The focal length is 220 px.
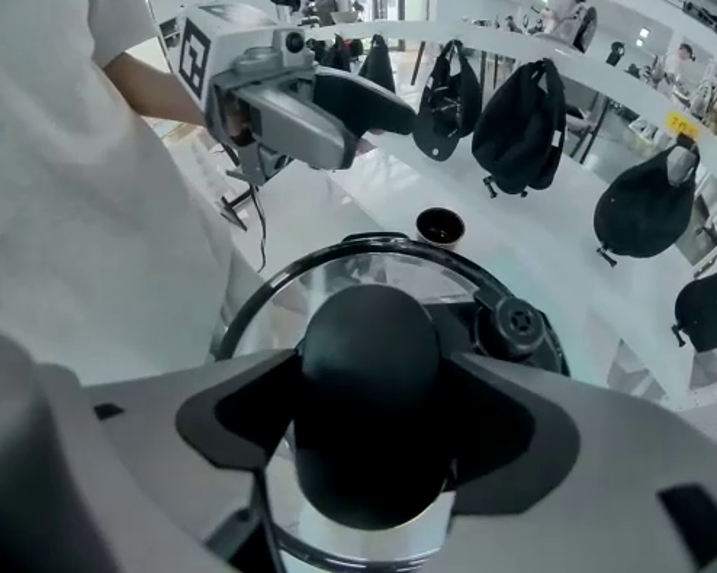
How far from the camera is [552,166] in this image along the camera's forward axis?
0.28m

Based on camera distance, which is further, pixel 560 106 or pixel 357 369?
pixel 560 106

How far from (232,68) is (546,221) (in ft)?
2.20

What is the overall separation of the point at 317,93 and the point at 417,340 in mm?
205

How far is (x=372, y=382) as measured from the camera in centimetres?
9.8

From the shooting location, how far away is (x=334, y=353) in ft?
0.33

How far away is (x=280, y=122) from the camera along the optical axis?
10.2cm

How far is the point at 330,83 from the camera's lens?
0.14 m

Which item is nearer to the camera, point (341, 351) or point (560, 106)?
point (341, 351)

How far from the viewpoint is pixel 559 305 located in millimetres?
347

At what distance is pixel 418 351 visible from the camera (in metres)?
0.10

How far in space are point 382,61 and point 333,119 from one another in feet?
1.92

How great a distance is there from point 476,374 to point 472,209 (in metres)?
0.53

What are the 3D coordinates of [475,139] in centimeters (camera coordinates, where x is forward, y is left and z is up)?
(34.1, -23.5, 29.0)

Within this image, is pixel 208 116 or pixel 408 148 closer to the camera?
pixel 208 116

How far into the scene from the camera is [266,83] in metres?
0.11

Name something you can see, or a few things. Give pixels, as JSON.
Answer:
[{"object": "lid", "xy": [295, 303]}]

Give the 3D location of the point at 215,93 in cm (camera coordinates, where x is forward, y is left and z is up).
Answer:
(10.0, 10.2, 12.6)
